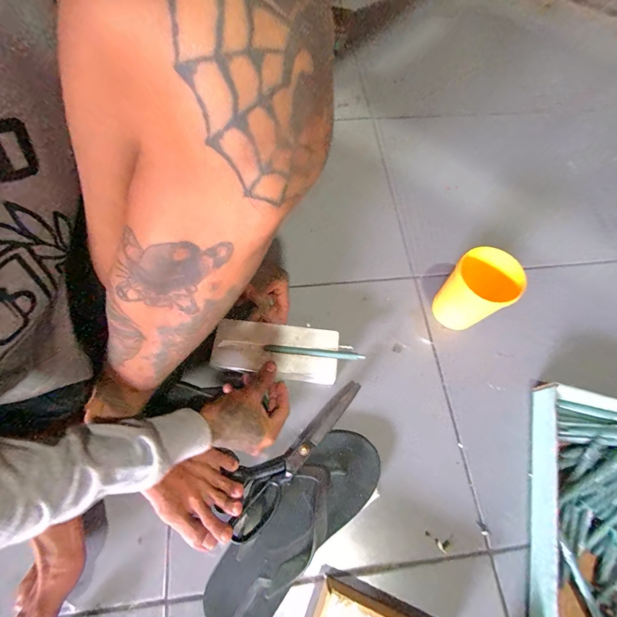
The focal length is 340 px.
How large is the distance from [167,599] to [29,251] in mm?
415

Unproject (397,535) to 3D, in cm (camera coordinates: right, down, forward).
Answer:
(11.5, 29.2, 43.5)

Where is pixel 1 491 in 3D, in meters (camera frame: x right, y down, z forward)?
(-0.227, 0.135, 0.249)

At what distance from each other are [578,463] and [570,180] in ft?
2.31

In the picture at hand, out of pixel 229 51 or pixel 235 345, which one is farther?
pixel 235 345

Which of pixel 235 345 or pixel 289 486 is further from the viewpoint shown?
pixel 235 345

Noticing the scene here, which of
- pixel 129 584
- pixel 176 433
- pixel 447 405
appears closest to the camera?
pixel 176 433

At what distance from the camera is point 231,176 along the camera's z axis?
149 mm

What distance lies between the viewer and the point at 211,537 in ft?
1.32

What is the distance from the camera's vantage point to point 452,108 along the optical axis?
927 millimetres

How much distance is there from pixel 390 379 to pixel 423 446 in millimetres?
102

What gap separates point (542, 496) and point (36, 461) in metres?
0.56

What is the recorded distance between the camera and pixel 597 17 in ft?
3.04

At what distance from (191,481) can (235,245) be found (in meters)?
0.35

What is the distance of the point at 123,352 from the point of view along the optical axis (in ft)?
0.93

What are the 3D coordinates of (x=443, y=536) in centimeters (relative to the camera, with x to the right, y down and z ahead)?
(17.2, 29.1, 43.1)

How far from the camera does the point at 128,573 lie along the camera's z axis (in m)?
0.40

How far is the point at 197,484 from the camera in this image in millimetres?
414

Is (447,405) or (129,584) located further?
(447,405)

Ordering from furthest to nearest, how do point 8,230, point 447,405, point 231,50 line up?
point 447,405, point 8,230, point 231,50

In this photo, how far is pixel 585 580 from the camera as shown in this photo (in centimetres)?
40.0

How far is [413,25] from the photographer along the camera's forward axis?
2.789 feet

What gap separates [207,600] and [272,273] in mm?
410
